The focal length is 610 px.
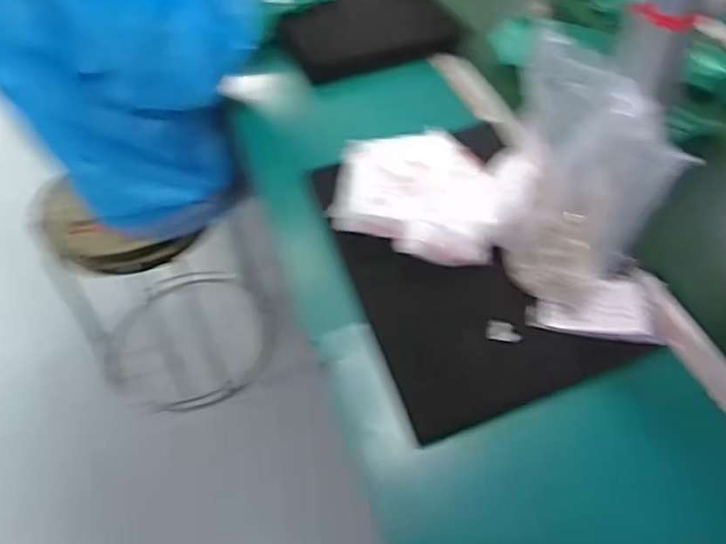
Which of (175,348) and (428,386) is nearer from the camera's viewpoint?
(428,386)

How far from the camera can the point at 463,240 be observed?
58.9cm

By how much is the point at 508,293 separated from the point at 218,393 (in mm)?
972

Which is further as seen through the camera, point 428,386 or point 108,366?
point 108,366

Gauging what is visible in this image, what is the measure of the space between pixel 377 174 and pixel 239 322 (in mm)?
766

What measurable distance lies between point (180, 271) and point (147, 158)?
1.665ft

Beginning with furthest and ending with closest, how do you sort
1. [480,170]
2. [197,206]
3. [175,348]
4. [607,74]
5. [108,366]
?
1. [108,366]
2. [175,348]
3. [197,206]
4. [480,170]
5. [607,74]

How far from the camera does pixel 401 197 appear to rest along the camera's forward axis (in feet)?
1.976

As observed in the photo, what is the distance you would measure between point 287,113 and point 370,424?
504 mm

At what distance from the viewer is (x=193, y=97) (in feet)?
2.695

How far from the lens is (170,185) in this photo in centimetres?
96.0

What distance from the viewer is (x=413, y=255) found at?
22.92 inches

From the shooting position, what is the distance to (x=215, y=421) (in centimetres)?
187.0

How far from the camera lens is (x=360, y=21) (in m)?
0.965

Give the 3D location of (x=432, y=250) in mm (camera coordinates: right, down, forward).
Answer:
(67, -21, 581)

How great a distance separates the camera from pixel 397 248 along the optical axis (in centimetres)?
58.8

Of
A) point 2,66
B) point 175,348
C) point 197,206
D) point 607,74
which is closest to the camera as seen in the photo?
point 607,74

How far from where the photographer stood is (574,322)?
1.810ft

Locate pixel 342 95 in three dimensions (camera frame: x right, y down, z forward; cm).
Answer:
(-2.8, -25.8, 88.5)

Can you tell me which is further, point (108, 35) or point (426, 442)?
point (108, 35)

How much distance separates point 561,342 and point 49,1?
2.087 ft

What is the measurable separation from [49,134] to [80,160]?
5.1 cm

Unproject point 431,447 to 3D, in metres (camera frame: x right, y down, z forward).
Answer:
(0.057, 0.140, 0.507)
